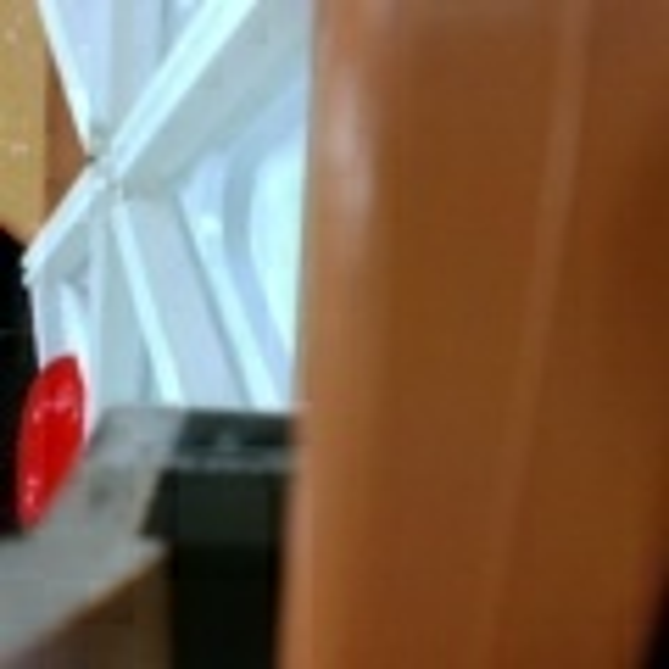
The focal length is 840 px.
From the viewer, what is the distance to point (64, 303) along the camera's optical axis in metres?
0.27

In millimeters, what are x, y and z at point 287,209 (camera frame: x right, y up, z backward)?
(-13, 26, -142)

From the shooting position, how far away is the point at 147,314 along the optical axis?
0.15 meters

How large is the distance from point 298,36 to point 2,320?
354 millimetres

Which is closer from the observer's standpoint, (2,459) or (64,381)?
(64,381)

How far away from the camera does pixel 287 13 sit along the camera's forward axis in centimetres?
11.8

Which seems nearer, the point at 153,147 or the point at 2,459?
the point at 153,147

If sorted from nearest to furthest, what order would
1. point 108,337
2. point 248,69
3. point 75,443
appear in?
point 248,69, point 108,337, point 75,443

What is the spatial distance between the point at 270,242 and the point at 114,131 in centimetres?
4.5

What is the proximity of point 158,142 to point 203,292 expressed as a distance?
0.088ft

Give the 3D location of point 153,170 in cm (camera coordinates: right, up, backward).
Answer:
(-3.8, 3.5, -15.5)

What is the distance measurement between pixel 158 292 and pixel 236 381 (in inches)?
0.87

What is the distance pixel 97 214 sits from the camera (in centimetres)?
17.2

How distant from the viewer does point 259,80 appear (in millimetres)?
131

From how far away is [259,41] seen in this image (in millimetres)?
123

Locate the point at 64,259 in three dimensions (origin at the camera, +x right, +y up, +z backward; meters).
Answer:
(-0.084, 0.029, -0.239)

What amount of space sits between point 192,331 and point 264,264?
0.02m

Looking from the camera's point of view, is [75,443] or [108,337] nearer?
[108,337]

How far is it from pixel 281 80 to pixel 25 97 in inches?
5.97

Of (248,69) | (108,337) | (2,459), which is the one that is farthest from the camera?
(2,459)

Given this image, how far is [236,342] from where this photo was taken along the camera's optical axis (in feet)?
0.48

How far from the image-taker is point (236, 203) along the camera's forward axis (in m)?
0.15

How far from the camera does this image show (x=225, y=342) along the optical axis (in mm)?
145
